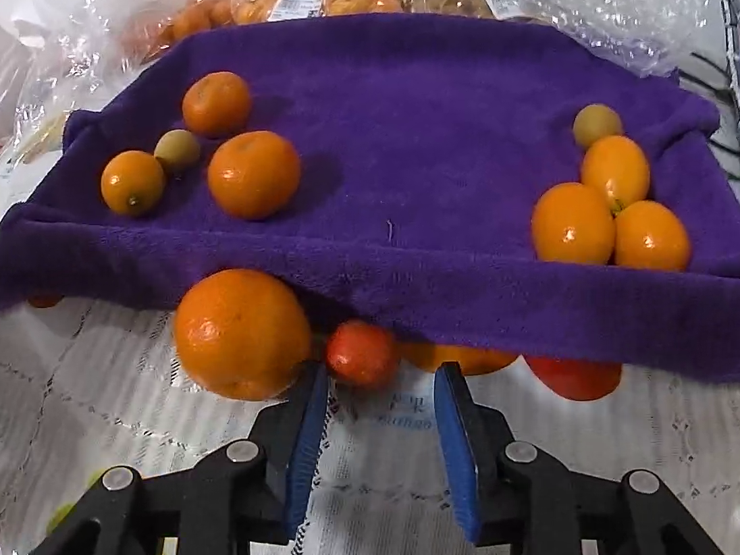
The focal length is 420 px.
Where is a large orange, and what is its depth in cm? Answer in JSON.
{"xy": [242, 332], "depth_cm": 10.8}
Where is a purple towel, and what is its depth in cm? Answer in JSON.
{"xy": [404, 113], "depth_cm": 21.6}
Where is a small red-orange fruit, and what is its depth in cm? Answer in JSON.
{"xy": [362, 354], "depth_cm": 11.7}
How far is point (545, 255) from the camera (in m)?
0.14
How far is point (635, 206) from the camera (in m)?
0.13
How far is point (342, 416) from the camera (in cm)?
12.6
